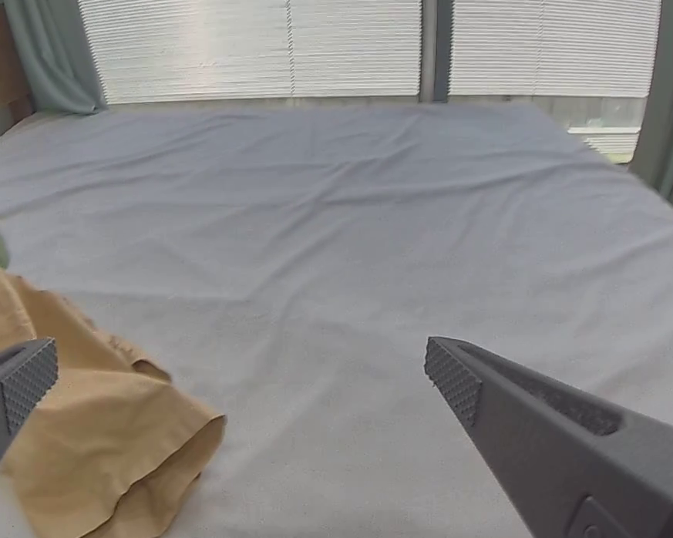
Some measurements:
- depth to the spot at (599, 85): 53.2 in
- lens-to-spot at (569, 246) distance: 27.0 in
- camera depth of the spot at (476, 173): 35.3 in
